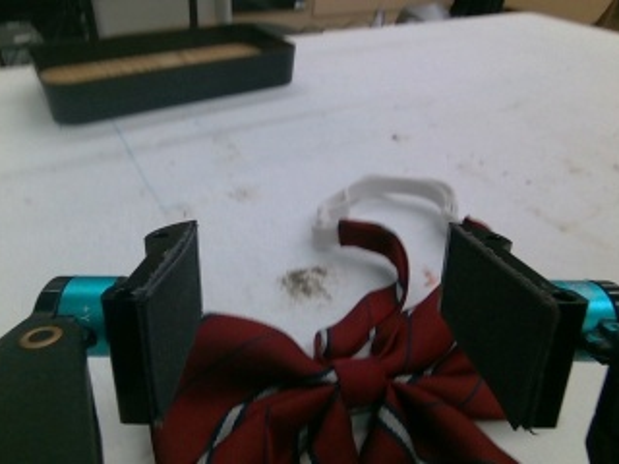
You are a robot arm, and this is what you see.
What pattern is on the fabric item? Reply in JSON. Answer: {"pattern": "stripes"}
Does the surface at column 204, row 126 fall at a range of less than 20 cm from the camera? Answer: No.
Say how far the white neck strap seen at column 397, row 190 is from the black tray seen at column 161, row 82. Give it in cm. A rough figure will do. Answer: 19 cm.
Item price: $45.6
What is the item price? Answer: The item price is $45.6.
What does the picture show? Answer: A gripper's two black jaws are on either side of a dark red striped bow tie on a white table, with a black tray behind it.
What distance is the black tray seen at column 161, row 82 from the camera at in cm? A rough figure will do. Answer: 30 cm.
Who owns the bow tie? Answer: The photo can't tell me who owns it.
